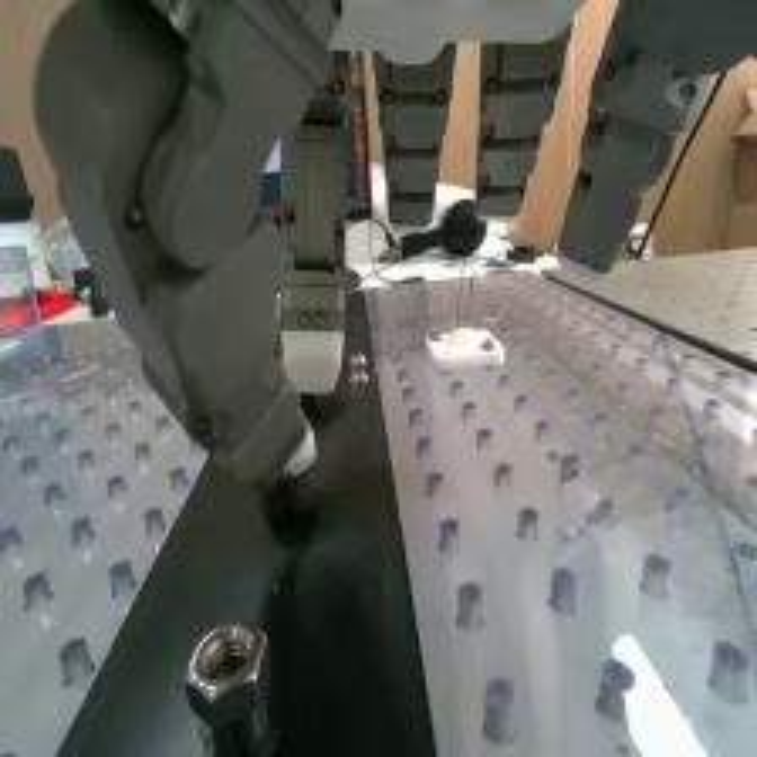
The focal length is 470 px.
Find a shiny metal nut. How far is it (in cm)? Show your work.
Location: (228, 674)
Opposite edges: (187, 677), (265, 677)
Apparent size = 265 - 187 = 78 px
True size: about 1.3 cm
Distance from the camera = focal length * true size / apparent size = 470 * 1.3 / 78 = 7.8 cm
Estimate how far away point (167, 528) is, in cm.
15.4
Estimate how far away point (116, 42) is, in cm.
5.8
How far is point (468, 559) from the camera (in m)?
0.129
